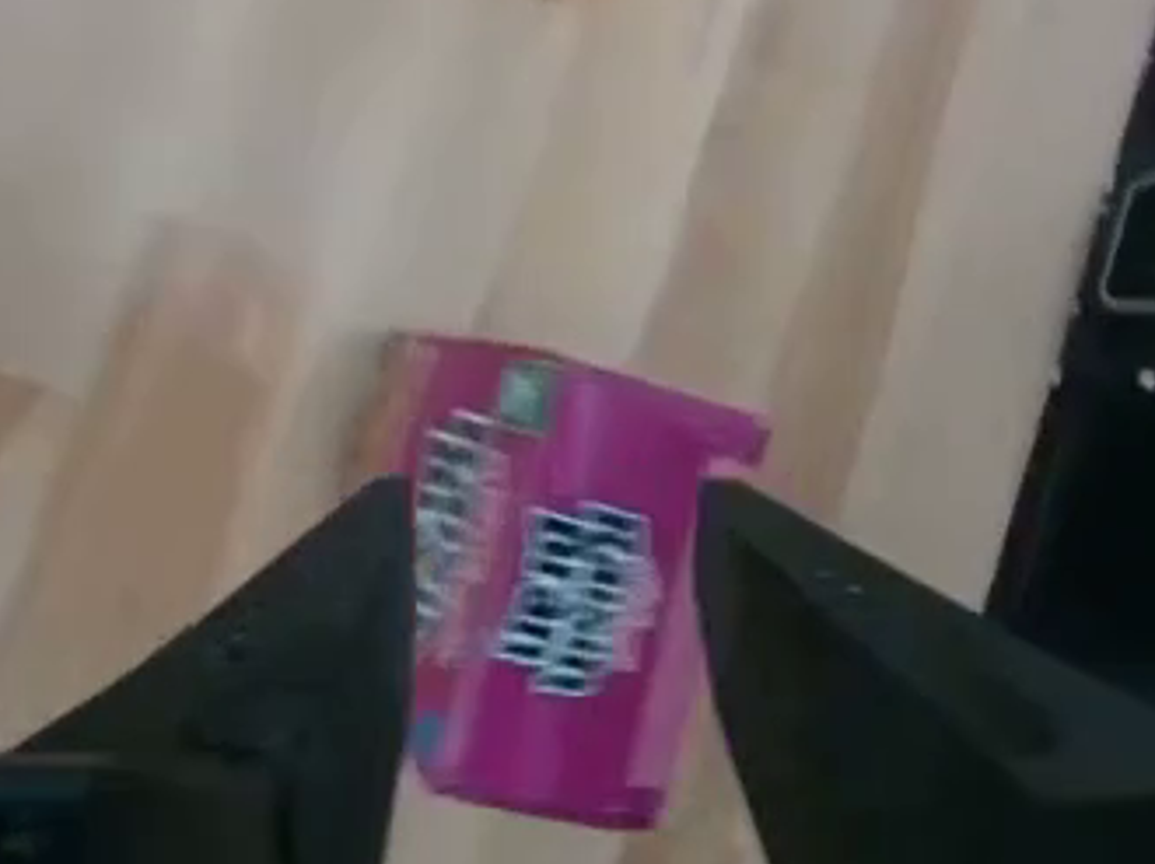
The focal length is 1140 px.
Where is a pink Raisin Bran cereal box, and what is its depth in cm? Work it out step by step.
Location: (558, 456)
Edges: (475, 798), (587, 365)
Size in the image = √((587 - 475)² + (798 - 365)²) = 447 px
Physical size ≈ 7.0 cm
Depth = focal length × physical size / size in the image = 1140 × 7.0 / 447 = 17.9 cm
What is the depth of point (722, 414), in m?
0.189
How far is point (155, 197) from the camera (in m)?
0.275
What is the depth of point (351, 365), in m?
0.291
